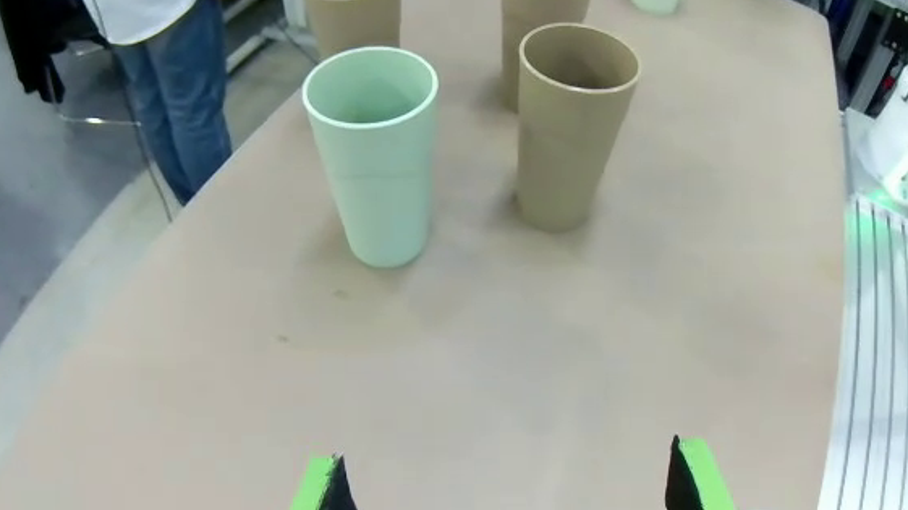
the mint cup located at x=371, y=97 width	7.5 cm
the mint cup located at x=371, y=97 z-depth	41.6 cm
the taupe cup located at x=557, y=146–the mint cup located at x=371, y=97 distance	14.1 cm
